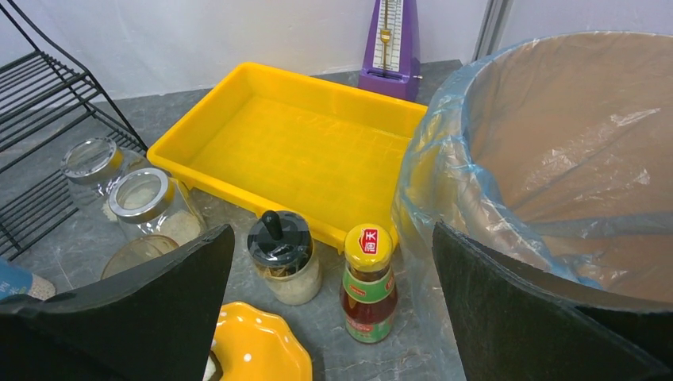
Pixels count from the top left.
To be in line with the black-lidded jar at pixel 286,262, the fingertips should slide 4.3 centimeters left.
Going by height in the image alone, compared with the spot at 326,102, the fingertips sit lower.
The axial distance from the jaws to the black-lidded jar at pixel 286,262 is 6.9 centimeters.
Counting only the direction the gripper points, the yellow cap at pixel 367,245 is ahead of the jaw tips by 3.6 centimeters.
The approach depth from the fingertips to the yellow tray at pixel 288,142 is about 33.3 centimeters.
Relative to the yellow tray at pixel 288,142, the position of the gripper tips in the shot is lower.
